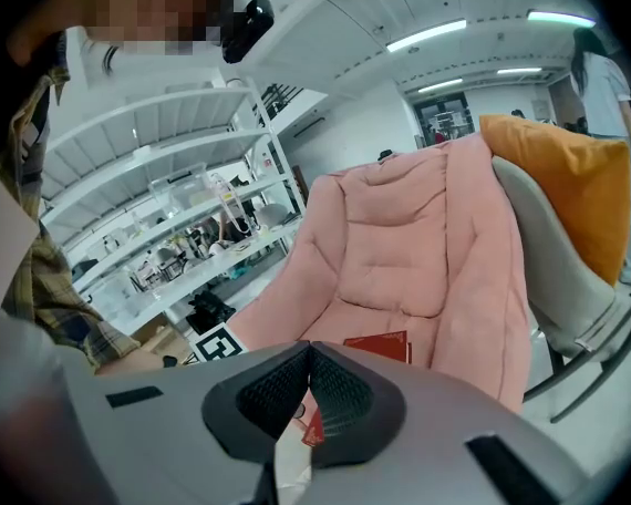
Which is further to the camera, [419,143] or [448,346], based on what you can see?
[419,143]

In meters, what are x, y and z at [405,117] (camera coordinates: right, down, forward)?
(2.157, -3.195, 3.084)

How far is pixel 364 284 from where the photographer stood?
1.738 ft

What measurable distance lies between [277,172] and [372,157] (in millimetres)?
3688

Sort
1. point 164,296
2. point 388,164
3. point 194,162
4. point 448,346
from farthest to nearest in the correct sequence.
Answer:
point 194,162 → point 164,296 → point 388,164 → point 448,346

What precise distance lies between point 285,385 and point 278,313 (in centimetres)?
39.1

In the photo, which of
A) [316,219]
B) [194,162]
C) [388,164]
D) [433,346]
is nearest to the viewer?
[433,346]

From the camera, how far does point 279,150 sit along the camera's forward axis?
1.261 metres

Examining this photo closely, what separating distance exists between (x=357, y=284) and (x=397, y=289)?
0.437 feet

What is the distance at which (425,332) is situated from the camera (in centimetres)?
35.2

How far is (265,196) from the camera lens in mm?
1722

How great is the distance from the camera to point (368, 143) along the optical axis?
385.5cm

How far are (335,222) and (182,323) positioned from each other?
1.453 meters

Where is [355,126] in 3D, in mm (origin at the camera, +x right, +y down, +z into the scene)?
(1076, -3303, 3753)

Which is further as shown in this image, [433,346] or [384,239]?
[384,239]

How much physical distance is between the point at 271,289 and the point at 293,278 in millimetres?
76

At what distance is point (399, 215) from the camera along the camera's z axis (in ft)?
1.572

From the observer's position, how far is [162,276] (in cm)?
293.6

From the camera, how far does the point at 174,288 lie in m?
0.918

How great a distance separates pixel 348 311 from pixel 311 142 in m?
5.379

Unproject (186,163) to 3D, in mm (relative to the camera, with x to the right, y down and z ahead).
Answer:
(-984, -690, 999)

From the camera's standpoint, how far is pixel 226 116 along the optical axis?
1277 millimetres

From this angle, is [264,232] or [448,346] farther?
[264,232]
